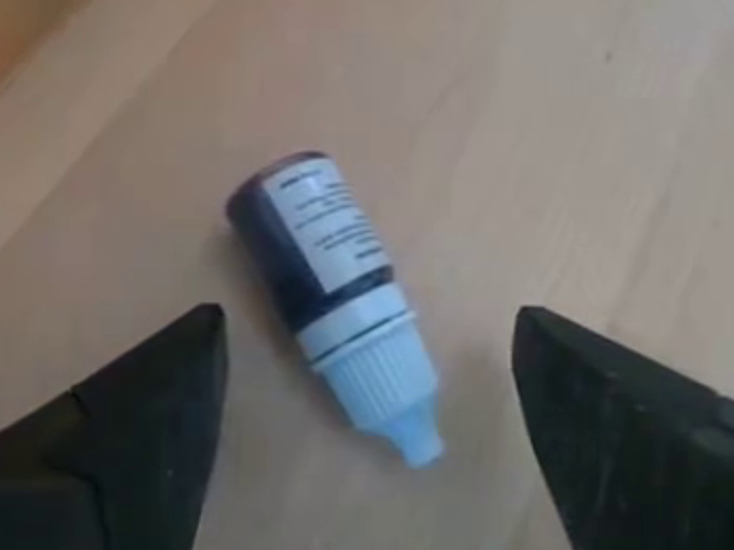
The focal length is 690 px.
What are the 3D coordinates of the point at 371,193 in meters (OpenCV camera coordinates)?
(0.000, -0.015, 0.122)

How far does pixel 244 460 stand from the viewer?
0.105 m

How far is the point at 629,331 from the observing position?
127 millimetres

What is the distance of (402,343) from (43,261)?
0.058 metres

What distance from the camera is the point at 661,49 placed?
0.148m

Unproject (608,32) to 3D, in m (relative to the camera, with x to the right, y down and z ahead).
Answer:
(0.050, -0.051, 0.146)

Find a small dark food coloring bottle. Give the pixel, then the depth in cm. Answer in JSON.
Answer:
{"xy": [335, 292], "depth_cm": 9.8}

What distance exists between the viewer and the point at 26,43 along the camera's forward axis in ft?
0.361

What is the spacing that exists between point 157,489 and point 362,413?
33 mm

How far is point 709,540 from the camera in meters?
0.069

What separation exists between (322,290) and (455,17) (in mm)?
71

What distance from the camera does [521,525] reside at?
11.2 cm

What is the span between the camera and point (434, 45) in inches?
5.31

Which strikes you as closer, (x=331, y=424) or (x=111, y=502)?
(x=111, y=502)

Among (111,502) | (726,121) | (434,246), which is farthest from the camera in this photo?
(726,121)

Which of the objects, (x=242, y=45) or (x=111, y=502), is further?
(x=242, y=45)

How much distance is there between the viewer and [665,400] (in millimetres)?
80

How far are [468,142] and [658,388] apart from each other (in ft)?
0.203
